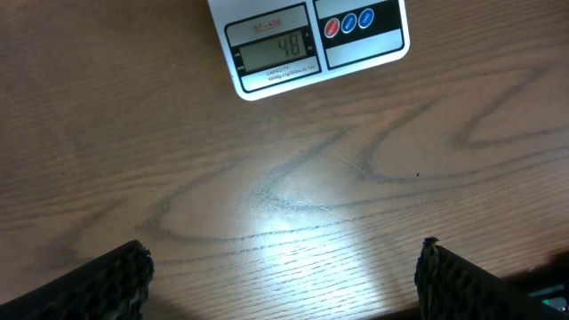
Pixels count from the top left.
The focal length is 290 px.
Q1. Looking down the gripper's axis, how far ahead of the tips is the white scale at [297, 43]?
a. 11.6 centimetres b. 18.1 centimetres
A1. b.

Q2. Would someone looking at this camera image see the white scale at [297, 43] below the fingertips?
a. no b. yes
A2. a.

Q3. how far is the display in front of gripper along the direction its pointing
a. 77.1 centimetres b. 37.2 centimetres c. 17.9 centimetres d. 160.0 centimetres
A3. c.

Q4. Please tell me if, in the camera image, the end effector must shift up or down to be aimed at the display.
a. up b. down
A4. a.

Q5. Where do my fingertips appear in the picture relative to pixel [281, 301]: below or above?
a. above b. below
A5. a.

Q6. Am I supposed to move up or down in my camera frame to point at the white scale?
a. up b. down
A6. a.

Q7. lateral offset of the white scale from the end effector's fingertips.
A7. Right 0.9 centimetres.

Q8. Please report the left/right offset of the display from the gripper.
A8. Left 0.4 centimetres.

